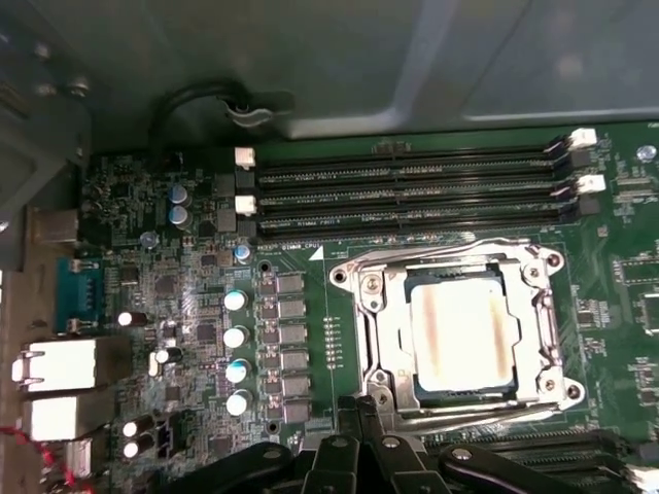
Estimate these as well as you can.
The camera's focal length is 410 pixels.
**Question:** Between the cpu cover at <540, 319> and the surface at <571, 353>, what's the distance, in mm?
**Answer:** 22 mm

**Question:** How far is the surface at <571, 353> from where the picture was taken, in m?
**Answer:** 0.172 m

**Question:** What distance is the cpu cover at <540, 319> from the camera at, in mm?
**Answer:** 169 mm

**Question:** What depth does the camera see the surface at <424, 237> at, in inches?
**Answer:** 7.0 in

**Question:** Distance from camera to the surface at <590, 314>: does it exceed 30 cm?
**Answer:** nope

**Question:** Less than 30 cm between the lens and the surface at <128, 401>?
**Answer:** yep

